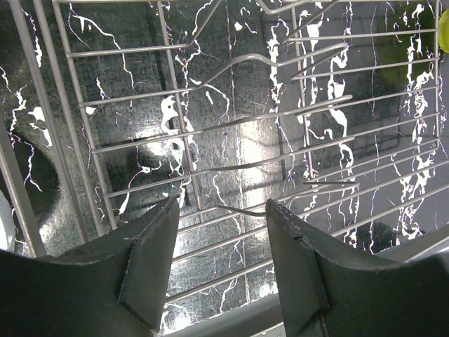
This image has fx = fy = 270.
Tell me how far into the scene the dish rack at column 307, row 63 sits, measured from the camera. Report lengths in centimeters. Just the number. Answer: 25.9
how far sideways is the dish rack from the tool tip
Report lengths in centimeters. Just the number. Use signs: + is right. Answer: 7.9
